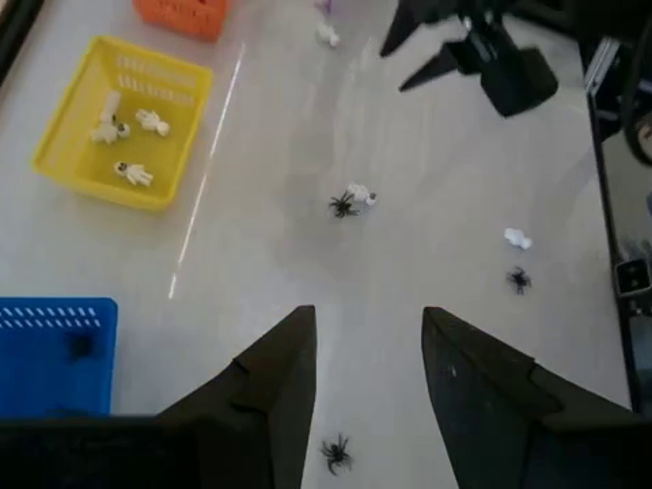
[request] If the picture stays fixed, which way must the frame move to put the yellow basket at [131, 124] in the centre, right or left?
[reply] left
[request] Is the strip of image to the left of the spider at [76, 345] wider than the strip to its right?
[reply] no
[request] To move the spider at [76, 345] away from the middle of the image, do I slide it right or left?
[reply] left
